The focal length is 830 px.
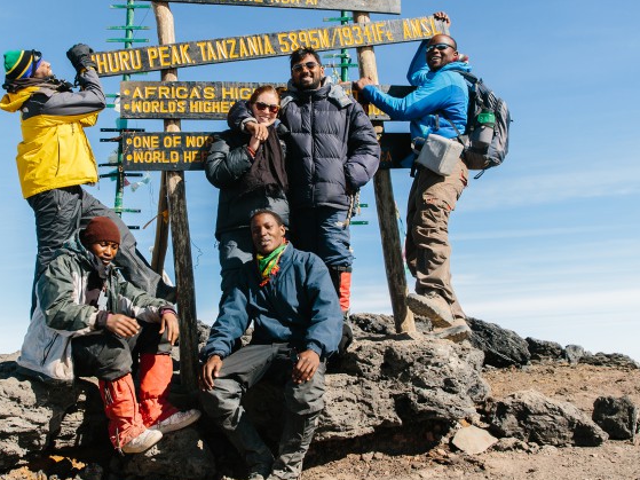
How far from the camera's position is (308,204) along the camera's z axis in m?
7.81

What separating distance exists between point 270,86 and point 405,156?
1.78m

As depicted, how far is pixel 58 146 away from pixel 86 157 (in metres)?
0.30

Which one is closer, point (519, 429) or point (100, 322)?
point (100, 322)

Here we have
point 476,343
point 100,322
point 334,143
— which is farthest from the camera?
point 476,343

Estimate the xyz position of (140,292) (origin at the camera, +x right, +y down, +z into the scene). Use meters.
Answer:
(-1.56, 0.45, 7.18)

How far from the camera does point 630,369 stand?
11700 mm

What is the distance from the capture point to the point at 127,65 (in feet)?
27.5

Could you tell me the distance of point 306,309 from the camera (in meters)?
6.98

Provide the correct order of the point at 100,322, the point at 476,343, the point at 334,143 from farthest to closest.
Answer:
the point at 476,343 → the point at 334,143 → the point at 100,322

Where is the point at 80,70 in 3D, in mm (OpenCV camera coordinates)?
(-2306, -1633, 7832)

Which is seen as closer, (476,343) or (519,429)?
(519,429)

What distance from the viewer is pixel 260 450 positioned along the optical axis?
7.16 m

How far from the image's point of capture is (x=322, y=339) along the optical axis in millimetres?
6746

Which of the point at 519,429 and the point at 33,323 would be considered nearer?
the point at 33,323

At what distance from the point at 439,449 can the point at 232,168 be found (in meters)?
3.25

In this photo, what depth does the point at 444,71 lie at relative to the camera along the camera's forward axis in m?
9.01

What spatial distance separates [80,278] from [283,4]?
4017 mm

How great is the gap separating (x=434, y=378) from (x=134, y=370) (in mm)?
2721

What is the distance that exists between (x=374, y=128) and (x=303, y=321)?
116 inches

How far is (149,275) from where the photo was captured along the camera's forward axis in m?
7.47

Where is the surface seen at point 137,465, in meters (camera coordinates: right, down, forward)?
(-1.60, 1.97, 7.36)

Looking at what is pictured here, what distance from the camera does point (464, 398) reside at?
7.91 meters
